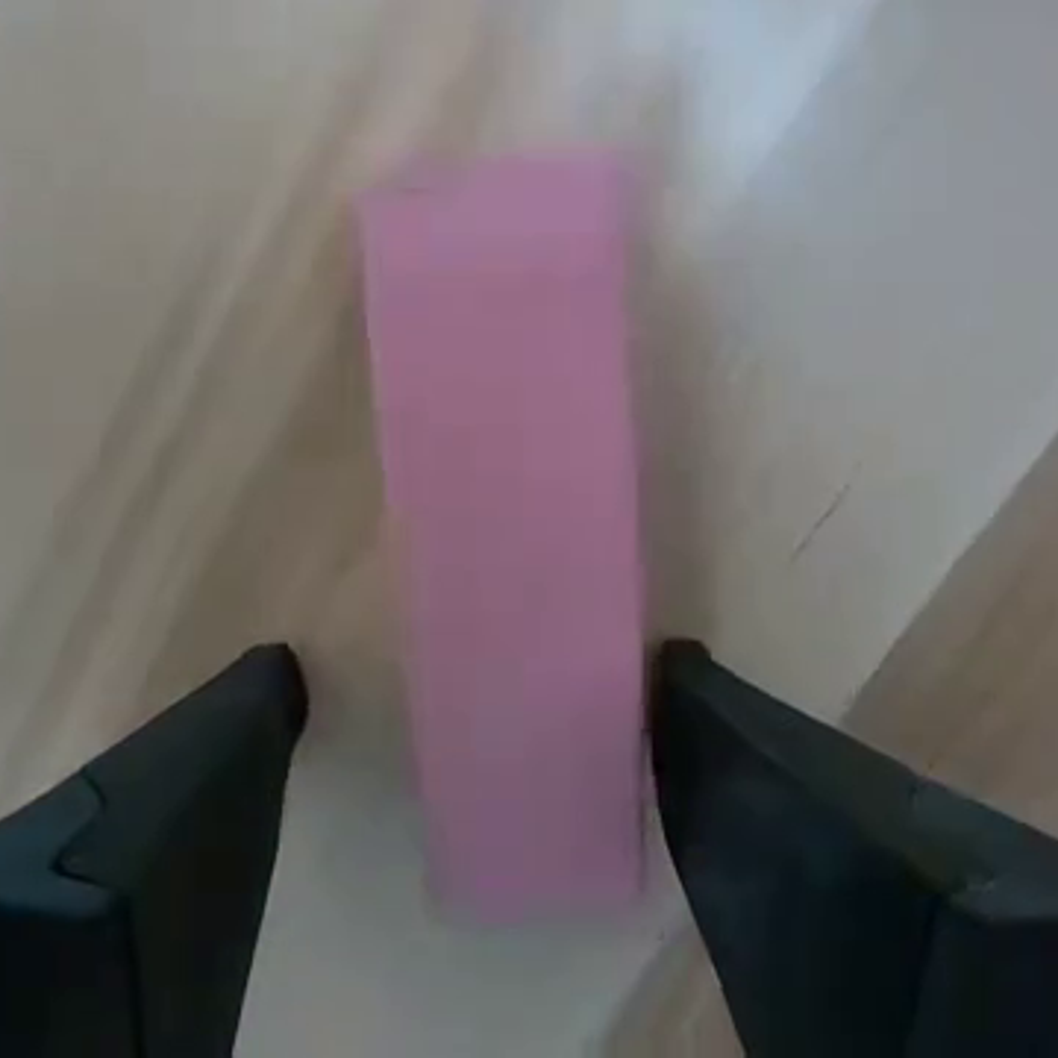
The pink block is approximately 21 mm in width.
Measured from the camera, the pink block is 80 mm away.
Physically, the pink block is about 71 mm in length.
